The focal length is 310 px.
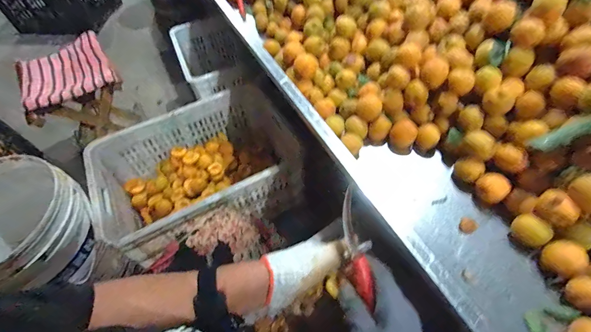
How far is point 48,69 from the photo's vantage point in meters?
0.980

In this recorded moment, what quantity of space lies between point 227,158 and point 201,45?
0.526 m

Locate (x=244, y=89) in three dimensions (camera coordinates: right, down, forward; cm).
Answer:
(-17.6, -26.4, 106.1)

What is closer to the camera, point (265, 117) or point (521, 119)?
point (521, 119)

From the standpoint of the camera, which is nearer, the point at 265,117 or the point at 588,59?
the point at 588,59

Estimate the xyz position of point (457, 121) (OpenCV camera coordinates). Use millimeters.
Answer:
(313, -87, 593)

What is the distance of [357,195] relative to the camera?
0.584m

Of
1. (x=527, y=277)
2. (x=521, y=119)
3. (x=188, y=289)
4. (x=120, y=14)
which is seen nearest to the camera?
(x=188, y=289)

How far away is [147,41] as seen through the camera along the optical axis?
1.549 m

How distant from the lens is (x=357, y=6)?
772 mm

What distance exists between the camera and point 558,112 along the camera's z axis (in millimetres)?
508

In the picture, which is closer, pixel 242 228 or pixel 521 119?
pixel 242 228

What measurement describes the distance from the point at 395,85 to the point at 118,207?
0.782 meters

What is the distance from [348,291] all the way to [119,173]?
0.890 m

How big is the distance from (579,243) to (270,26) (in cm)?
83.8

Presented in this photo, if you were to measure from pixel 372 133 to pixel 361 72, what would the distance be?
0.169 meters

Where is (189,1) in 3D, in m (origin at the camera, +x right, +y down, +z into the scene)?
(-0.597, -0.925, 1.726)

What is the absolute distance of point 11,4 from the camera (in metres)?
1.599

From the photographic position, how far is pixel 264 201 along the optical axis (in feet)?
2.855

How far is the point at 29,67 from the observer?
0.965m

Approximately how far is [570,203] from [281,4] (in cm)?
80.6

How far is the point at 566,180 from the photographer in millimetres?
477

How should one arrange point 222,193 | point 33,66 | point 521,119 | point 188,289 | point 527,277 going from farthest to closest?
point 33,66, point 222,193, point 521,119, point 527,277, point 188,289
